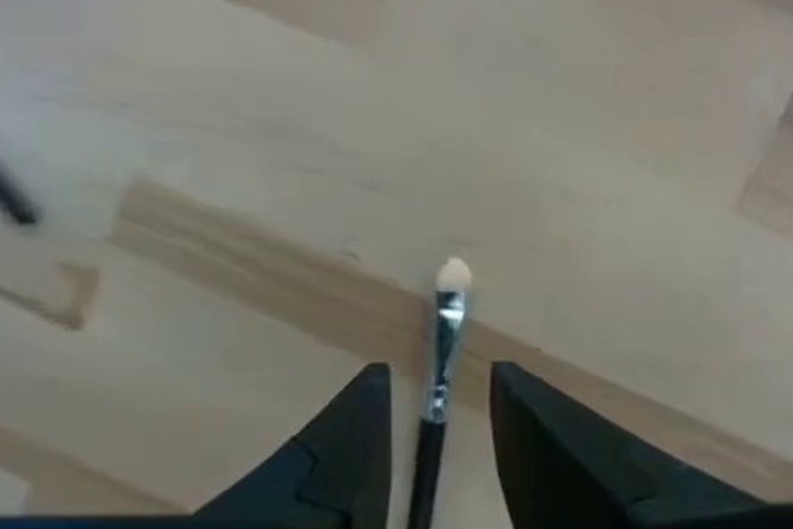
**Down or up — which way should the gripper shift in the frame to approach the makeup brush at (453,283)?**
Up

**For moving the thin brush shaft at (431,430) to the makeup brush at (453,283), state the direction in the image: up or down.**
Up

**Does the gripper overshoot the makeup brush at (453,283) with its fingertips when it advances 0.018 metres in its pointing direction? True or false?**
False

